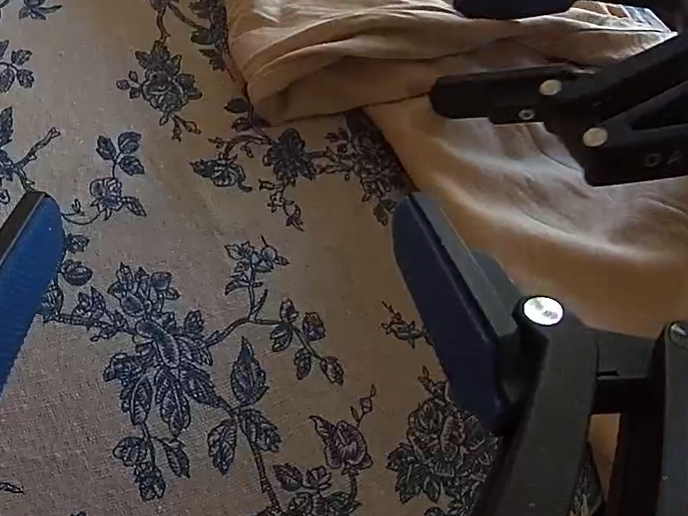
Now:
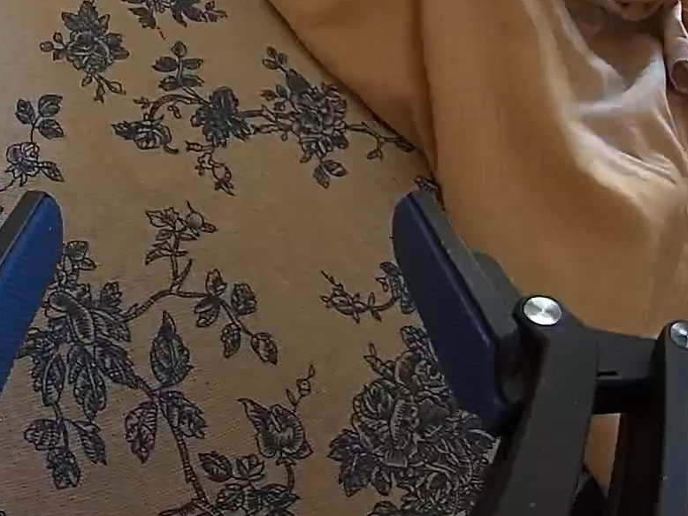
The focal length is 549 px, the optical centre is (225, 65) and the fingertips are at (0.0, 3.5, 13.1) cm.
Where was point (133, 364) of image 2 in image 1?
[215, 386]
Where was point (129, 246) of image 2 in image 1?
[210, 278]
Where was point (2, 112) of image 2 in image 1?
[83, 148]
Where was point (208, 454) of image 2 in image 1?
[281, 466]
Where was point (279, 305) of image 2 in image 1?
[344, 331]
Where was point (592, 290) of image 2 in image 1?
[616, 316]
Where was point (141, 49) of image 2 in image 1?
[213, 90]
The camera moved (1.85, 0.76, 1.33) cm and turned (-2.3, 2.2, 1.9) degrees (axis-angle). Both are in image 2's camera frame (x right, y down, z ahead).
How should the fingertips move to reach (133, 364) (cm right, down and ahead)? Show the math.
In image 1: (215, 386)
Lens distortion: too large to triangulate
Estimated depth ≈ 12.5 cm
Right of the camera ≈ -2.4 cm
Down from the camera ≈ 7.7 cm
Offset = (right, down, depth) - fingertips = (-2.4, 7.7, 12.5) - (0.0, 3.5, 13.1) = (-2.4, 4.2, -0.6) cm
Would the fingertips close on that exact spot? no
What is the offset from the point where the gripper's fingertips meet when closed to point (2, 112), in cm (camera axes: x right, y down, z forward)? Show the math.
In image 1: (83, 148)
Lens distortion: too large to triangulate
Estimated depth ≈ 17.1 cm
Right of the camera ≈ -7.4 cm
Down from the camera ≈ 1.6 cm
Offset = (right, down, depth) - fingertips = (-7.4, 1.6, 17.1) - (0.0, 3.5, 13.1) = (-7.4, -1.9, 4.0) cm
Would the fingertips close on that exact spot? no
